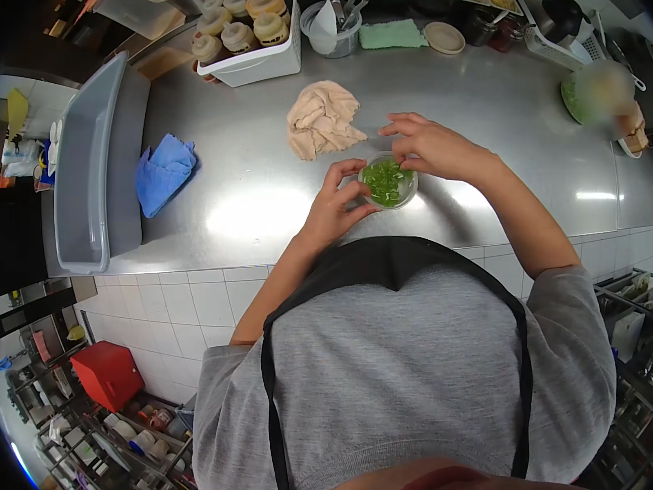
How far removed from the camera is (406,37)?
1.116ft

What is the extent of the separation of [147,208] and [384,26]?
609 millimetres

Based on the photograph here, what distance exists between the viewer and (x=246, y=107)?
41.4 cm

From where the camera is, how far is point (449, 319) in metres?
0.16

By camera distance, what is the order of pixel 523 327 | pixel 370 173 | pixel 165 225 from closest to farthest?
pixel 523 327 → pixel 370 173 → pixel 165 225

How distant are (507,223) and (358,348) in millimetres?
233

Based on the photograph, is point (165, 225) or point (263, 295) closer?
point (263, 295)

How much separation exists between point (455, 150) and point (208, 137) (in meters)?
0.44

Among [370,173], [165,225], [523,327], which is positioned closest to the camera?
[523,327]

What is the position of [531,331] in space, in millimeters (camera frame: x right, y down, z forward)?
(154, 66, 134)

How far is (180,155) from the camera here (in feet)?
1.40

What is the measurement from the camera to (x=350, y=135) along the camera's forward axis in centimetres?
39.0

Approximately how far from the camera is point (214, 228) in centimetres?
45.3

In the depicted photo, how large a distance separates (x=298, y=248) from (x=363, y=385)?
22.4 centimetres

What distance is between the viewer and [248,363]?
18.5 cm

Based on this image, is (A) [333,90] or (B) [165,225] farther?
(B) [165,225]

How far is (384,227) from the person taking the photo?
414 mm

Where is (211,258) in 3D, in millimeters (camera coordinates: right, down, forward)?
(-231, 27, 464)

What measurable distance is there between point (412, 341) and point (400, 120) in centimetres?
26.7

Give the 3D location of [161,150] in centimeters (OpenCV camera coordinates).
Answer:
(-36.1, -20.4, 43.2)

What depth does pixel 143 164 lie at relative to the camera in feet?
1.45

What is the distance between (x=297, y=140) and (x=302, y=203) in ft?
0.36

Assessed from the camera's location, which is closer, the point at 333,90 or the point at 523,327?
the point at 523,327
